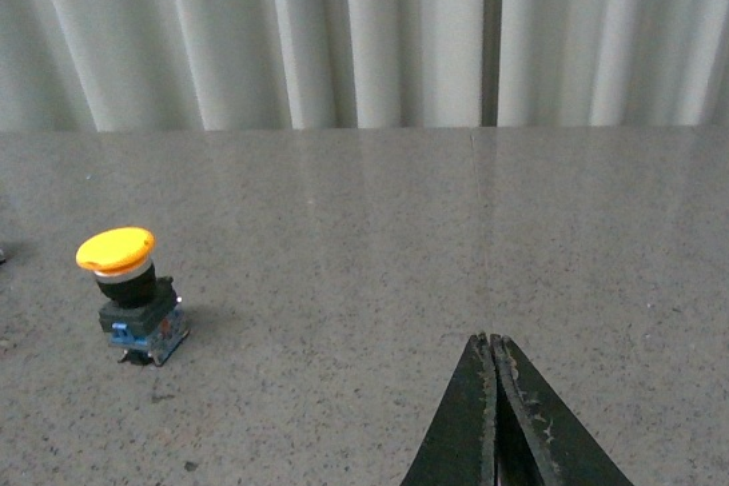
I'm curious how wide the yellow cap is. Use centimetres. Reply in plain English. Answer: Roughly 3.6cm.
